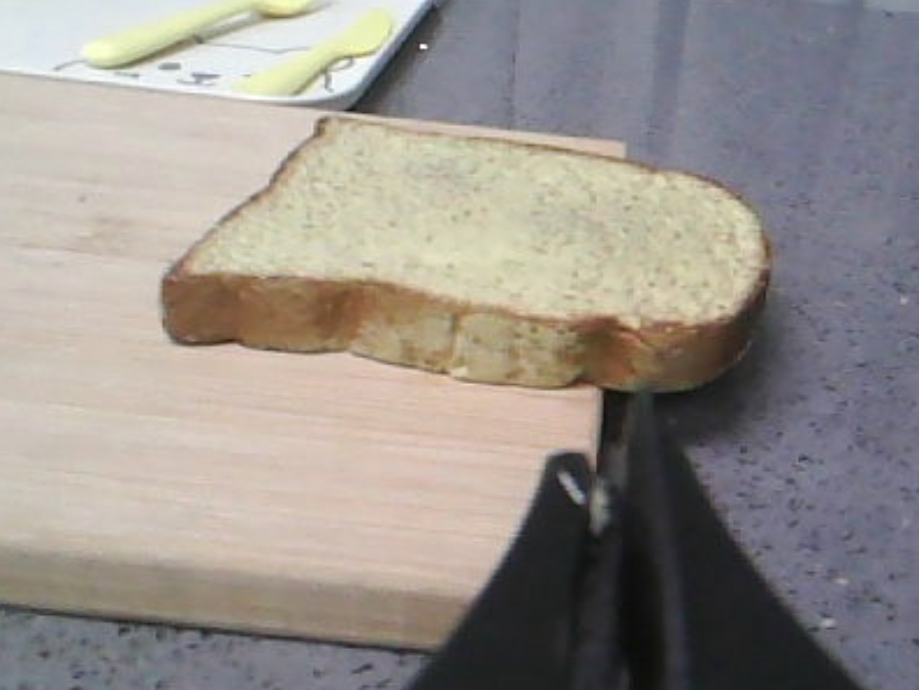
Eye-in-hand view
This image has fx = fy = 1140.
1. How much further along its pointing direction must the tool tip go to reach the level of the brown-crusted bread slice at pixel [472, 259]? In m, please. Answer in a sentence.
Projected onto the approach axis, the distance from the fingertips to the brown-crusted bread slice at pixel [472, 259] comes to 0.167 m.
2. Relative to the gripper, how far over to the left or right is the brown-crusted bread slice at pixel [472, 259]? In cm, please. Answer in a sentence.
To line the gripper up with the brown-crusted bread slice at pixel [472, 259], it needs to move 3.5 cm to the left.
